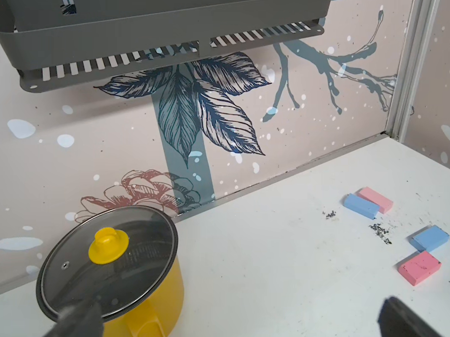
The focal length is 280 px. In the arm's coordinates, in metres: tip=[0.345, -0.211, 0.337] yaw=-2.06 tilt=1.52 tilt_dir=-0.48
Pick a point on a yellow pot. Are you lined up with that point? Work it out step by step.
Yellow pot: at (112, 262)
Going straight down, the gripper lands: below the image
Gap right in the image ≈ -0.167 m
Gap up in the image ≈ 0.180 m
Image right, in the arm's axes = (cos(yaw), sin(yaw)) = (cos(-2.06), sin(-2.06)) = (-0.470, -0.883)
Image up, in the arm's axes = (-sin(yaw), cos(yaw)) = (0.883, -0.470)
Move = gap right × image right + gap up × image up = -0.167 × (-0.470, -0.883) + 0.180 × (0.883, -0.470) = (0.237, 0.063) m
Target = tip + move = (0.345, -0.211) + (0.237, 0.063) = (0.582, -0.148) m
Length of the move = √(0.237² + 0.063²) = 0.245 m
Lined up (within 0.02 m)? 0.245 ≥ 0.02, so no
